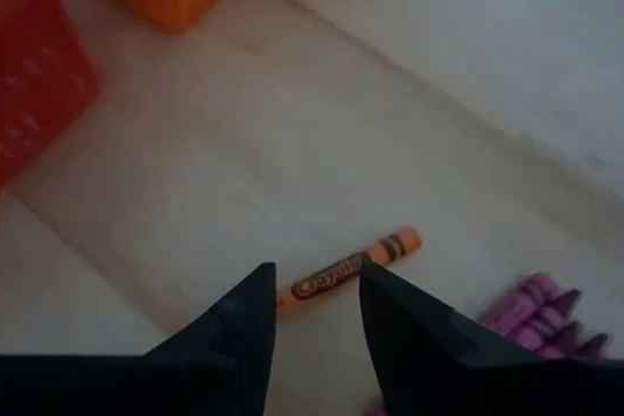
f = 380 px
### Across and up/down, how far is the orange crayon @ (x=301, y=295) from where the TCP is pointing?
0.5cm left; 1.9cm down.

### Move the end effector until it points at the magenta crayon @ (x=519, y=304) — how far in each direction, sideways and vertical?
6.9cm right; 1.9cm down.

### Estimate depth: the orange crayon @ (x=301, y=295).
Roughly 13.3cm.

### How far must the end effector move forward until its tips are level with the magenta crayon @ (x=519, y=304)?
Roughly 1.1cm.

